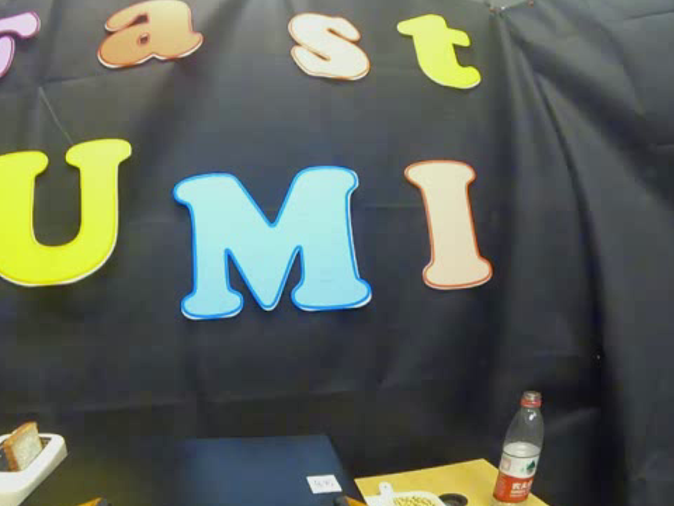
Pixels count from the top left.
distance camera the point at [534, 207]
=> I'd estimate 97.8 centimetres.
What is the direct line distance between the point at [230, 492] and the point at [282, 391]?
=> roughly 43.4 centimetres
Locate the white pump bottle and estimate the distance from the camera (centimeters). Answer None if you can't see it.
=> None
Depth to the white pop-up toaster, please. Answer None if you can't see it.
=> Looks like 32.9 centimetres.
Tell me the distance from the camera to the plastic bottle. Answer None if you can't see it.
=> I'd say 55.1 centimetres.
